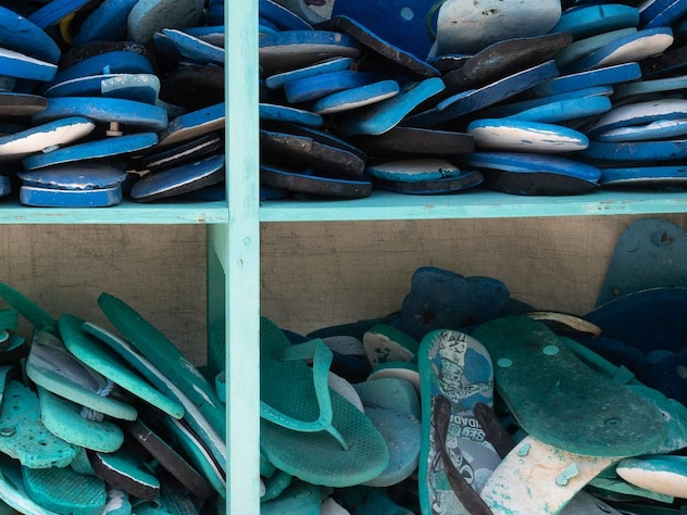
What does the teal flip flop located at (565,393) measure across?
=> 0.3 feet
Need depth of the y-shaped sandal strap located at (319,386) from the camera.
=> 4.1 feet
Tell me how far it is between the y-shaped sandal strap located at (319,386) and the teal flip flop located at (565,393).
=> 0.8 feet
